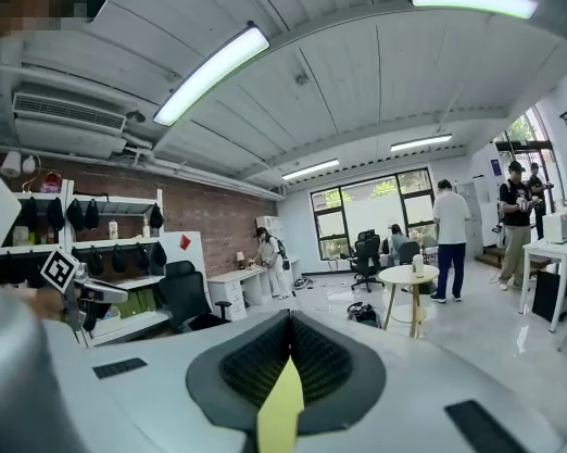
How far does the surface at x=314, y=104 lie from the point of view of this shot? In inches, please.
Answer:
83.0 inches.
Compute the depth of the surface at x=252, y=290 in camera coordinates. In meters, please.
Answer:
3.502 meters.
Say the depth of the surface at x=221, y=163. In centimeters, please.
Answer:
351.7 centimeters.
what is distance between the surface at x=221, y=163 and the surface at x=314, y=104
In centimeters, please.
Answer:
235.4 centimeters.
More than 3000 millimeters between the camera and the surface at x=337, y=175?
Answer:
Yep.
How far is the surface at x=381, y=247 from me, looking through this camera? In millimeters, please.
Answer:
4633 millimeters.
